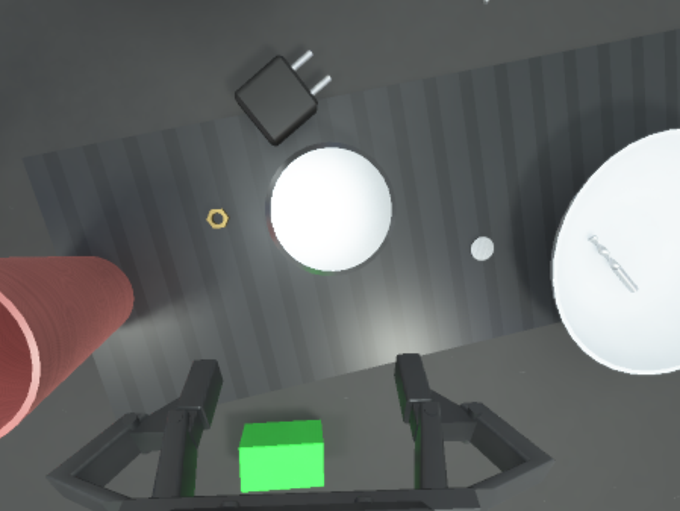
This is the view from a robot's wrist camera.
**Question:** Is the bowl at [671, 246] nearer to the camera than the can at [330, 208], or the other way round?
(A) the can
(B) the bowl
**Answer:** A

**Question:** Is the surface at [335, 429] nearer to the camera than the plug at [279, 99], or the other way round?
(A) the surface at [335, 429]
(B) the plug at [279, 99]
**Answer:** B

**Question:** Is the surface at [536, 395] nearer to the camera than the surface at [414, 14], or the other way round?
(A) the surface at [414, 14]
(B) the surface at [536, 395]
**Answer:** A

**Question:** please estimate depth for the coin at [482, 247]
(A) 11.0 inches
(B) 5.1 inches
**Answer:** A

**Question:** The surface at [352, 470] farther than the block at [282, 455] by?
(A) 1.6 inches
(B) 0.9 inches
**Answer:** A

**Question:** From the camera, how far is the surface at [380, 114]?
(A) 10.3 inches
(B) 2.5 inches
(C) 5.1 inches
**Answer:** A

